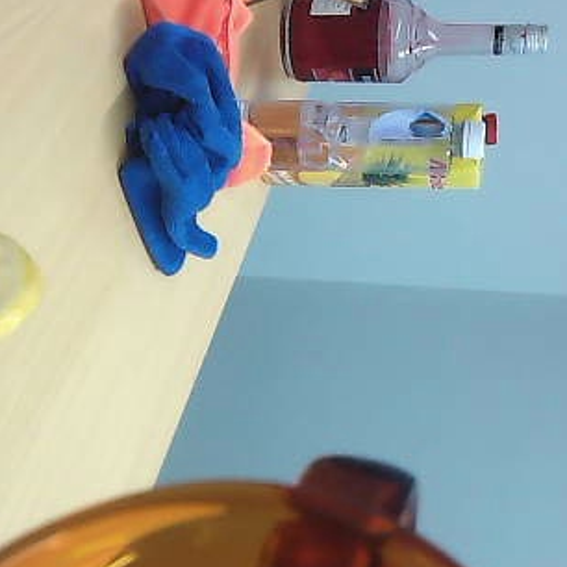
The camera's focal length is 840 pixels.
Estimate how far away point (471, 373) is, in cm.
225.0
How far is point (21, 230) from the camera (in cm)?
47.4
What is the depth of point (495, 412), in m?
2.155
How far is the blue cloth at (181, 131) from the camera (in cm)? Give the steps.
Real size ~ 17.2 cm
Opposite edges: (174, 271), (187, 29)
Size in pixels = sqrt((187 - 174)**2 + (271 - 29)**2) = 242 px
Depth = focal length * real size / size in pixels = 840 * 17.2 / 242 = 59.7 cm
